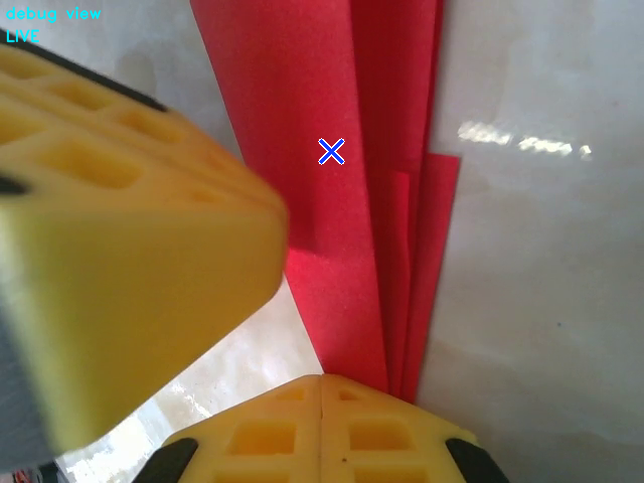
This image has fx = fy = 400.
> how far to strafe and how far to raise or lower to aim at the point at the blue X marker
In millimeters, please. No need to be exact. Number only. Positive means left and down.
-1, -55
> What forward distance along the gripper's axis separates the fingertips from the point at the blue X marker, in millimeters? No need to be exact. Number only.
8
